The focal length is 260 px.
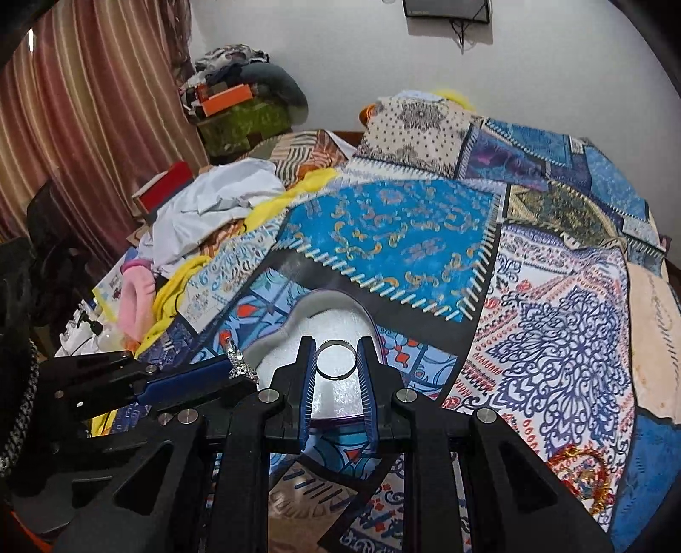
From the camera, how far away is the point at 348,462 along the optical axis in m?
0.131

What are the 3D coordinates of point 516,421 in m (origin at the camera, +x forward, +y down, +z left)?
(0.101, 0.076, -0.100)

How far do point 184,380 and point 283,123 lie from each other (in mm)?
1762

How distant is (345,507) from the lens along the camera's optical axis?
0.093 m

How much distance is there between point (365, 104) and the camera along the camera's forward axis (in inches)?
49.44

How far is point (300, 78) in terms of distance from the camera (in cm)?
126.1

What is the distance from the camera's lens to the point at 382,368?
0.095 metres

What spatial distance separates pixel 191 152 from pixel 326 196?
1.630m

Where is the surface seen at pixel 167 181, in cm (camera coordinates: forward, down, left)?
(90.7, -42.8, 70.5)

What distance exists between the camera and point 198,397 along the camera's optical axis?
0.098 m

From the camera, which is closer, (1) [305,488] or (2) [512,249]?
(1) [305,488]

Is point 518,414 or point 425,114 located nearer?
point 518,414

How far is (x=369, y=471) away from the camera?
0.109 m

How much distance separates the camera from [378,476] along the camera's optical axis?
0.341ft

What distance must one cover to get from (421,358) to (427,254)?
103 millimetres

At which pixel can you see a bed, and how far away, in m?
(531, 264), 0.203 m

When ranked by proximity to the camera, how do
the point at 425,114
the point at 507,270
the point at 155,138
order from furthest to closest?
the point at 155,138
the point at 425,114
the point at 507,270

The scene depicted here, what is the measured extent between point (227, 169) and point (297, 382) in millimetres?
901
